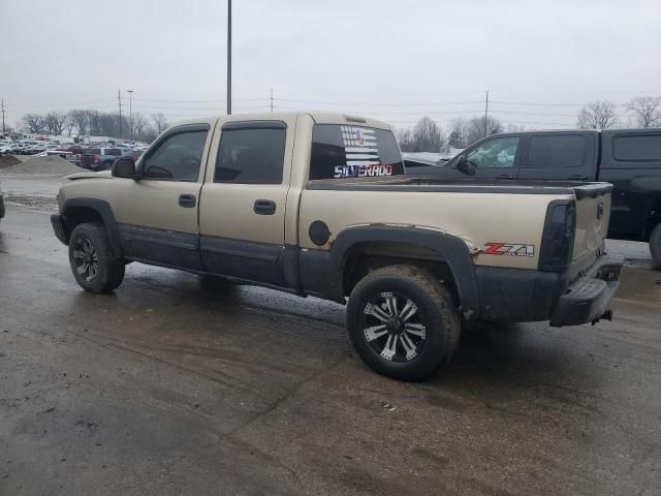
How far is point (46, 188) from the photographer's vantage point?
21.9 meters

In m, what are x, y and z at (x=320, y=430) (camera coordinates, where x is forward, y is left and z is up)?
(3.34, 0.06, -1.07)

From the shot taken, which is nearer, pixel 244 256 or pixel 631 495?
pixel 631 495

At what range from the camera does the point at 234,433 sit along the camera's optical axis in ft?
10.8

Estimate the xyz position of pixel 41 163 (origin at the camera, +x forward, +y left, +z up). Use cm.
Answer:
(3378, 1721, 502)

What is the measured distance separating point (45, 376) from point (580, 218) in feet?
12.6

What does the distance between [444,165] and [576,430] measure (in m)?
6.16

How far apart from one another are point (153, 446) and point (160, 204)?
2788 mm

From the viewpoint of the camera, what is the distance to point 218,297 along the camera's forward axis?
6.28 meters

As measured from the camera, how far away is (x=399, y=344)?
3.99m

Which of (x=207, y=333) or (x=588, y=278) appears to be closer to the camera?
(x=588, y=278)

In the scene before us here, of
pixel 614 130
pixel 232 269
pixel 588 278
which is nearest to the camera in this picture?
pixel 588 278

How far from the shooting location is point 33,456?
3020 millimetres

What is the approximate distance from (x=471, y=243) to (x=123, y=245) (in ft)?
12.4

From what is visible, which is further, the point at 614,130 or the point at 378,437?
the point at 614,130

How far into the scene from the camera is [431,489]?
2.79 m

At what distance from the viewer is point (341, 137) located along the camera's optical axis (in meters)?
4.92

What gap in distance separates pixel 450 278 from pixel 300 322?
1.80 metres

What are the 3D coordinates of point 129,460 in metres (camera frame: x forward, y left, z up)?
(2.99, 1.06, -1.12)

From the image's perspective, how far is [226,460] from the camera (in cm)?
301

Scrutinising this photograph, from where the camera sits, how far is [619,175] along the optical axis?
7.78 meters

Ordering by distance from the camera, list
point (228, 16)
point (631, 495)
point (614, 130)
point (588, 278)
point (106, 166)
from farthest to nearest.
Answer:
point (106, 166) → point (228, 16) → point (614, 130) → point (588, 278) → point (631, 495)

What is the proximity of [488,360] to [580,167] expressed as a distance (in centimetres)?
456
